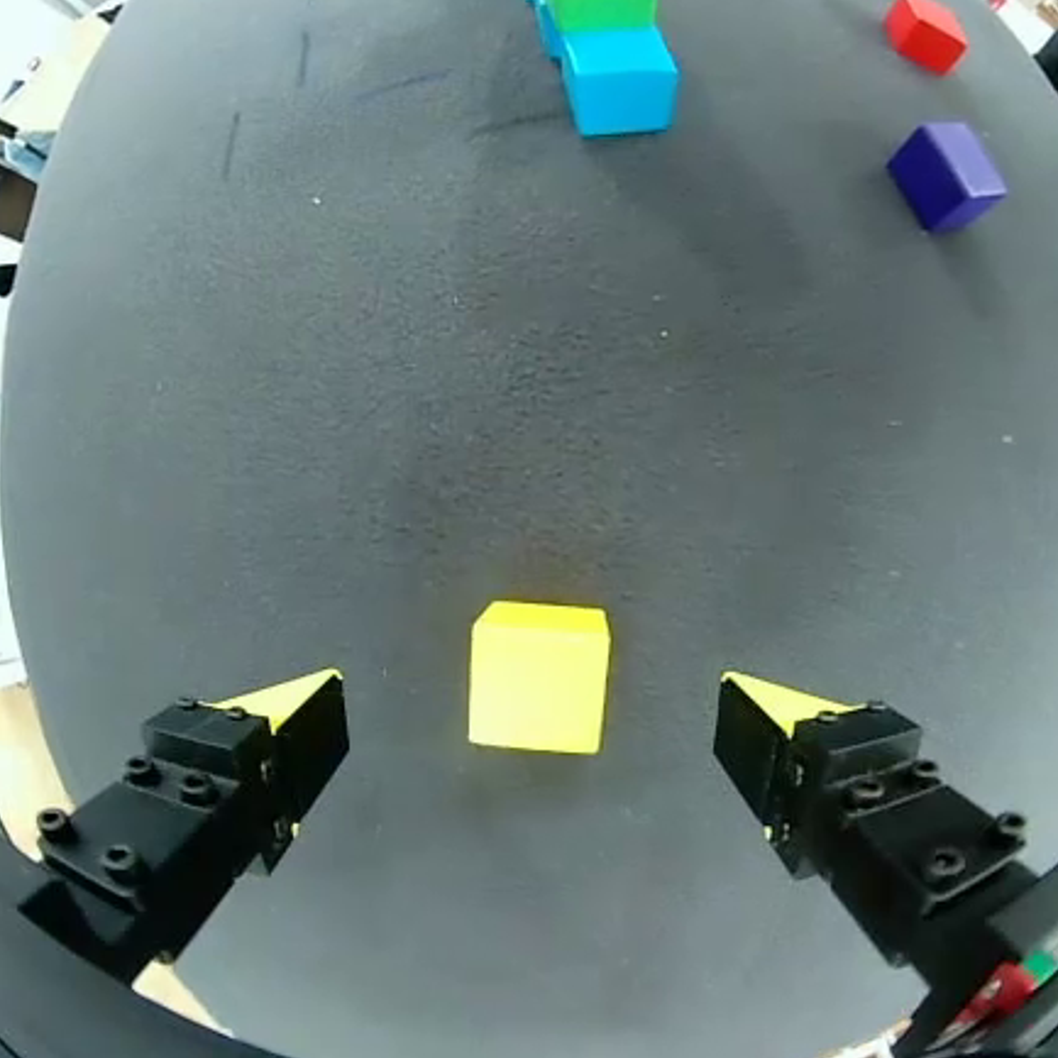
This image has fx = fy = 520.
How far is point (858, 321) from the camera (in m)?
0.130
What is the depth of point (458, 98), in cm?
14.3
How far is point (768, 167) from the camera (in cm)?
13.3
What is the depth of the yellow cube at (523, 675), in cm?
11.6
